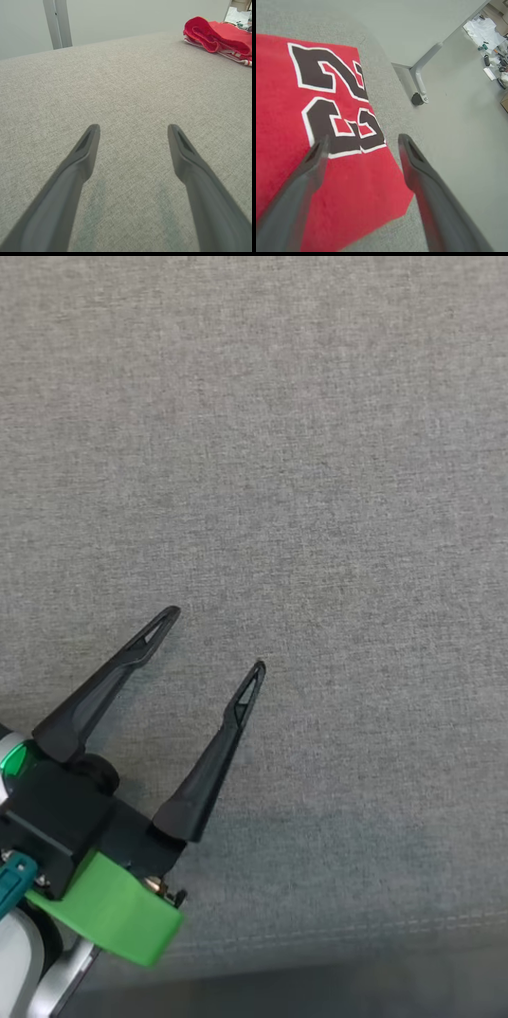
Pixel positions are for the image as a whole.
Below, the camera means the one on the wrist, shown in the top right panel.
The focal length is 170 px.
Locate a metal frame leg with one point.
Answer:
(417, 75)

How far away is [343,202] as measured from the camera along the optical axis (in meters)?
0.10

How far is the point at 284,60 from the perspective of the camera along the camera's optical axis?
0.10 metres

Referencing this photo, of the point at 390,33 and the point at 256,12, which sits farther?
the point at 390,33

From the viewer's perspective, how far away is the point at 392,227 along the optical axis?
0.15 meters

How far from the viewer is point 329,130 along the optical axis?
10.9 cm

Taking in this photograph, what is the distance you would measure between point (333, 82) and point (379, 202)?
0.296ft

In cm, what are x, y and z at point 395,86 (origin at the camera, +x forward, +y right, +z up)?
(24.0, 1.8, 5.3)

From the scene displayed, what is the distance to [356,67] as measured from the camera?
15.4cm

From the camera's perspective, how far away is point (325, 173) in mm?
96

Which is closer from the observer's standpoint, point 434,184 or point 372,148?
point 434,184

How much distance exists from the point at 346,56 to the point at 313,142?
8.7cm

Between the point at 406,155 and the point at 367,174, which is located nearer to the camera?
the point at 406,155

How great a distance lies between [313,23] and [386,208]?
0.22 meters

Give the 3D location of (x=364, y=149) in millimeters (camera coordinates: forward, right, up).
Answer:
(124, -13, -17)

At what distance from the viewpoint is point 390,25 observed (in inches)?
23.50

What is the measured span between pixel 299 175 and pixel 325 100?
2.35 inches

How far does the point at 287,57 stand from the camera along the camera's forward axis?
0.11 m
